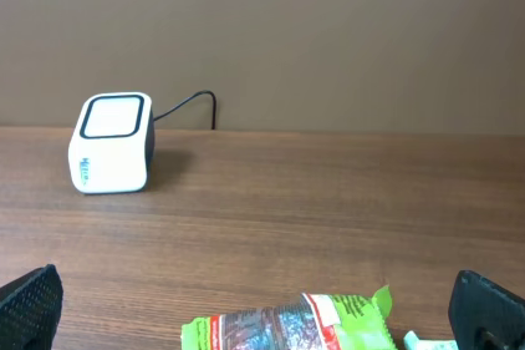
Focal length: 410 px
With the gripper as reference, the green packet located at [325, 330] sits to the right.
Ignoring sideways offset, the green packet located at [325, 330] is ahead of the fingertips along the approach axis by 100 mm.
